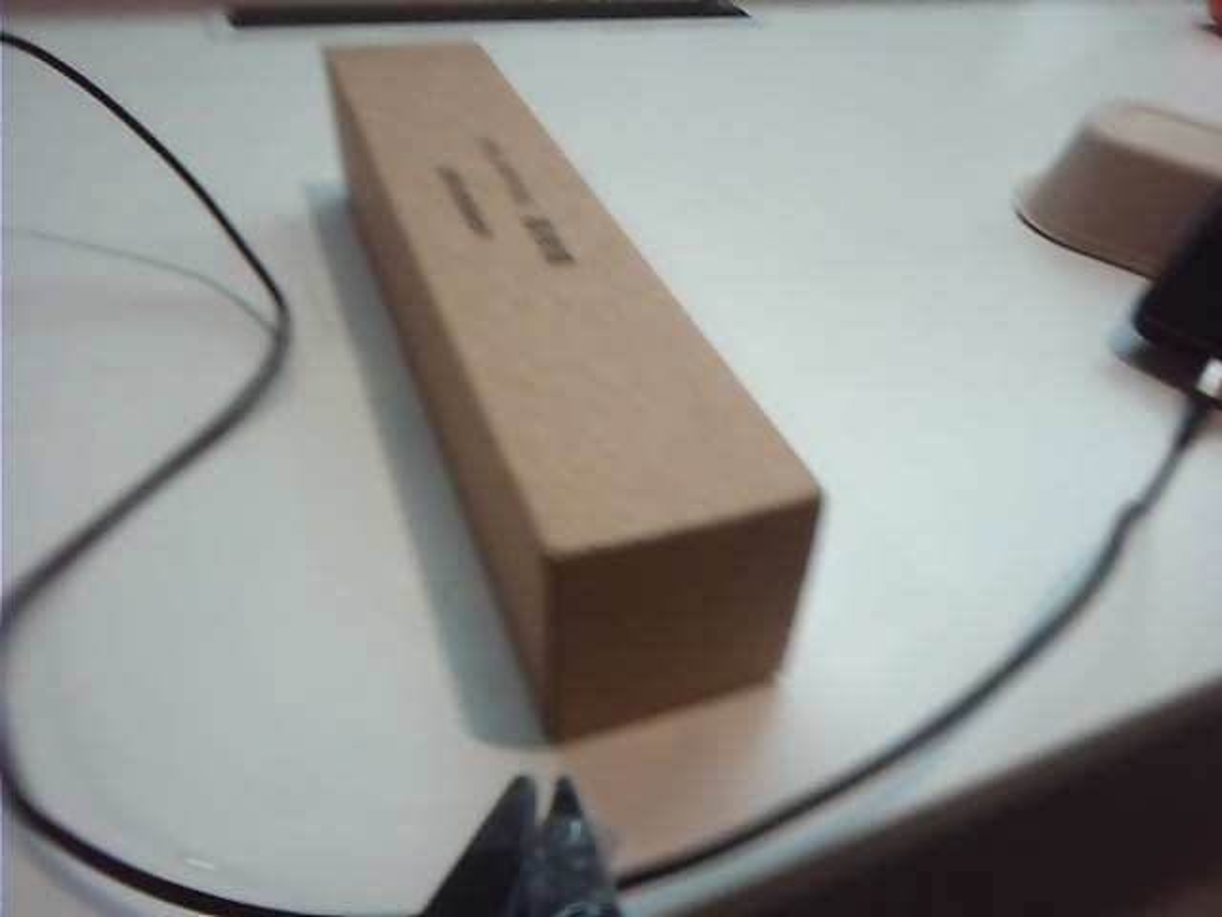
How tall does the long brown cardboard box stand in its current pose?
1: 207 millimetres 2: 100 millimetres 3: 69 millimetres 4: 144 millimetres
3
